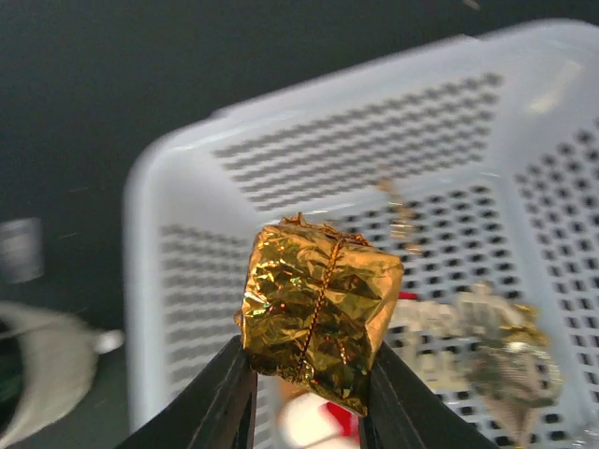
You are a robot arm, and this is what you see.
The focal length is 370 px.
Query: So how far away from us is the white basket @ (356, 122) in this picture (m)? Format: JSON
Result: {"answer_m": 0.211}
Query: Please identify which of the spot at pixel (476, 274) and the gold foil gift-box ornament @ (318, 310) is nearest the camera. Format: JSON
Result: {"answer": "gold foil gift-box ornament @ (318, 310)"}
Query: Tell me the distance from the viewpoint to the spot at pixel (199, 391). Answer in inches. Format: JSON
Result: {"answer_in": 2.5}
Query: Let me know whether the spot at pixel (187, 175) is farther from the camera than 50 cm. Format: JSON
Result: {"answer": false}
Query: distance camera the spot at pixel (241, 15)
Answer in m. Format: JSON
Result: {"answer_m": 0.367}
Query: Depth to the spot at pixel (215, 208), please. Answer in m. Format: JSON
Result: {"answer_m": 0.253}
